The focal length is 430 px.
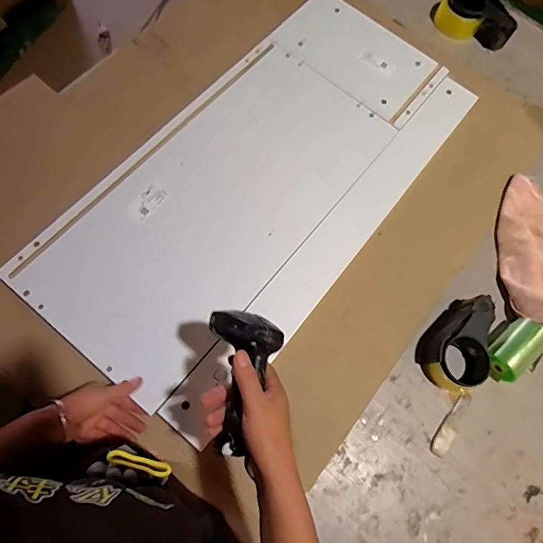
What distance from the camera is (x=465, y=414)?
27.06 inches

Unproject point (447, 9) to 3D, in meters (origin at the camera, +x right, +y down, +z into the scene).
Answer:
(0.377, -0.561, 0.922)

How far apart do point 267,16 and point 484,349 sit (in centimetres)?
81.4

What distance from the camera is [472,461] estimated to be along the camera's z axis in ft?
2.201

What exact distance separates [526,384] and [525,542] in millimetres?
227

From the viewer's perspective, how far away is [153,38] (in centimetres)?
84.3

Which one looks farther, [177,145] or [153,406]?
[177,145]

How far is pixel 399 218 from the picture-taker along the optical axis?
2.523 feet

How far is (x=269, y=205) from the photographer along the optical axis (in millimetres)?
732

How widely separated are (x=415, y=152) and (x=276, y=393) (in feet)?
1.829

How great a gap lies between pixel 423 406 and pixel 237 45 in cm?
82.2

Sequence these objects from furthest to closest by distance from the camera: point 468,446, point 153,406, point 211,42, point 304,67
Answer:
1. point 211,42
2. point 304,67
3. point 468,446
4. point 153,406

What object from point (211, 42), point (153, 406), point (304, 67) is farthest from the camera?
point (211, 42)

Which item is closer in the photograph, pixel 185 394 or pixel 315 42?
pixel 185 394

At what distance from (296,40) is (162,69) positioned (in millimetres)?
277

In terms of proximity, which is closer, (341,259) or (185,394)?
(185,394)

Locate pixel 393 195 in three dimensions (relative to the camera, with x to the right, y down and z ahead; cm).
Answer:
(21.9, -13.6, 77.3)

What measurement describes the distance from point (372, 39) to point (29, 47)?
163.2cm

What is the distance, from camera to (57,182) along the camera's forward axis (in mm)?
906

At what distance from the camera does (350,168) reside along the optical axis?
2.528 feet

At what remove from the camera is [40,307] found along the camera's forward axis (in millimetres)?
621

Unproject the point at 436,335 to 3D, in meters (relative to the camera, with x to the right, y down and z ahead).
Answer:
(0.271, 0.104, 0.711)

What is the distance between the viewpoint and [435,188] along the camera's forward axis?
2.580ft
